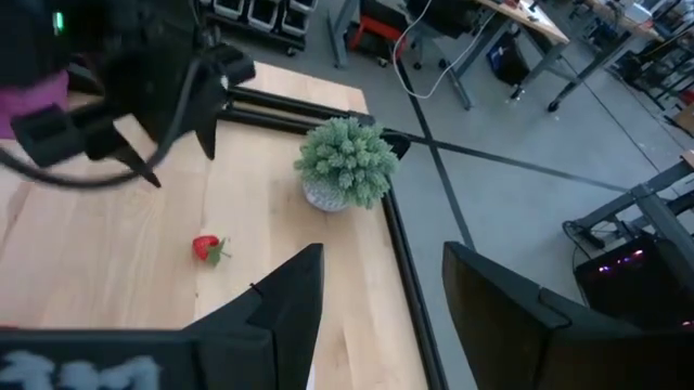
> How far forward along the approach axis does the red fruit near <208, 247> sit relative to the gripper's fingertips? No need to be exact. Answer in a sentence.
To be level with the red fruit near <208, 247>, the gripper must still advance 29 cm.
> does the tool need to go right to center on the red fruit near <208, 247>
Nope
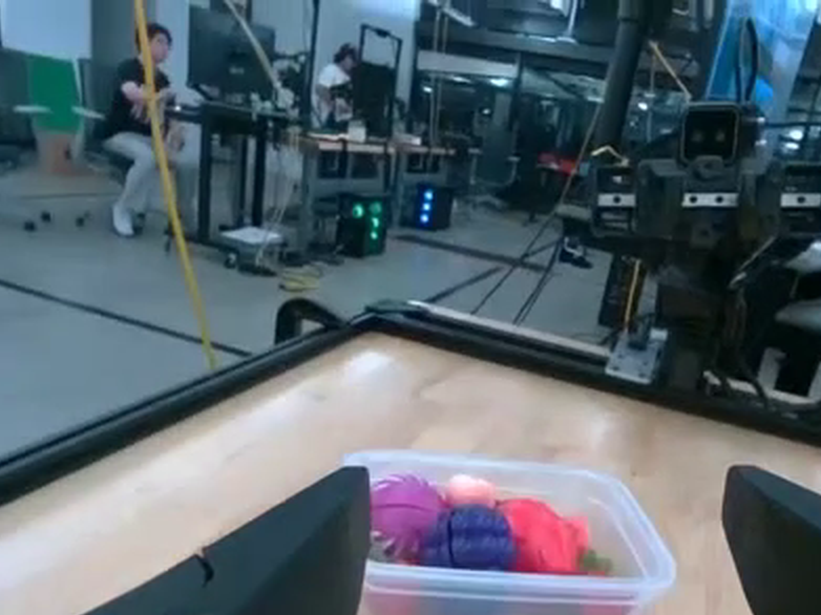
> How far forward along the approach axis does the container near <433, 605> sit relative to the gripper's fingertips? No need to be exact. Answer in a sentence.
To be level with the container near <433, 605>, the gripper must still advance 17 cm.
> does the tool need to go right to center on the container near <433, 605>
Nope
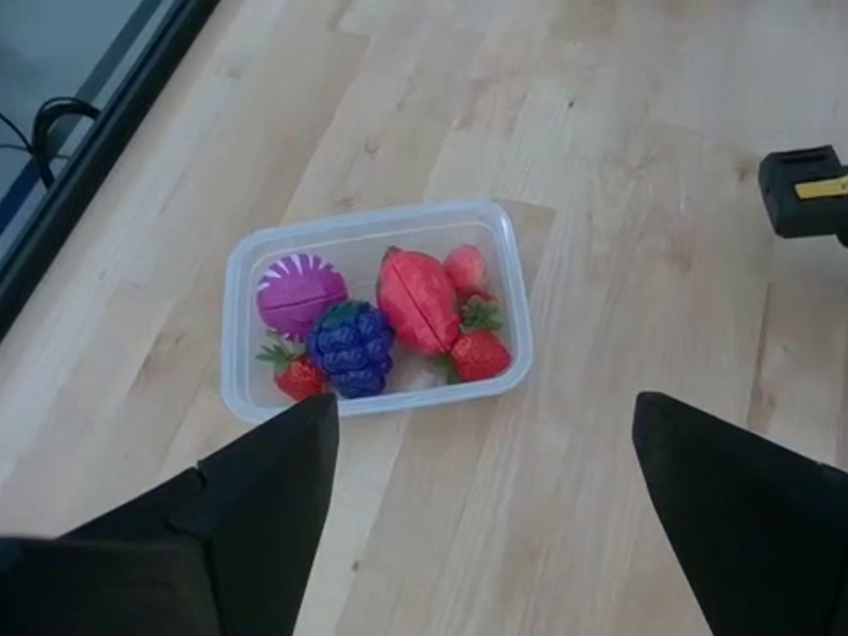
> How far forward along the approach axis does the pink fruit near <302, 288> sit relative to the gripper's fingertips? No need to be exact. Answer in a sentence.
To be level with the pink fruit near <302, 288>, the gripper must still advance 23 cm.
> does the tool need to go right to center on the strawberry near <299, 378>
Nope
